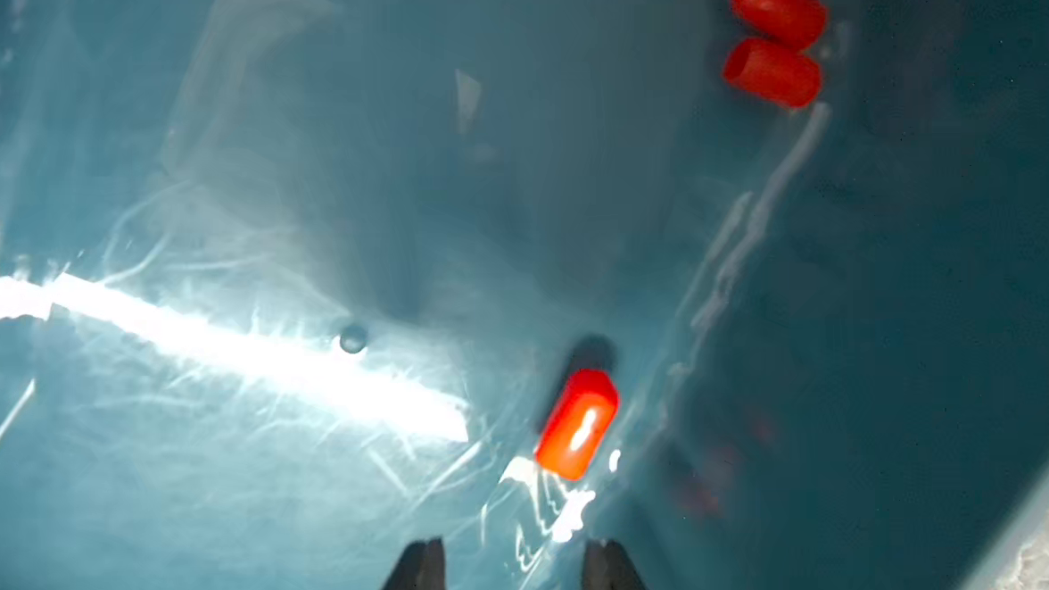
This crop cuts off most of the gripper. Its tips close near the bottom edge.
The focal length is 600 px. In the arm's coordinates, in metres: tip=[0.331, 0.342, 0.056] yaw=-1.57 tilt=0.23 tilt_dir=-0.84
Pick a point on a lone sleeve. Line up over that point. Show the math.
Lone sleeve: at (578, 423)
Spot straight below the gripper: (480, 422)
Gap right in the image ≈ 0.021 m
Gap up in the image ≈ 0.002 m
Image right, in the arm's axes = (cos(yaw), sin(yaw)) = (cos(-1.57), sin(-1.57)) = (0.001, -1.000)
Image up, in the arm's axes = (-sin(yaw), cos(yaw)) = (1.000, 0.001)
Move = gap right × image right + gap up × image up = 0.021 × (0.001, -1.000) + 0.002 × (1.000, 0.001) = (0.002, -0.021) m
Goal = tip + move = (0.331, 0.342) + (0.002, -0.021) = (0.333, 0.321) m
Distance to move = √(0.002² + (-0.021)²) = 0.021 m
Already lined up (within 0.02 m)? 0.021 ≥ 0.02, so no
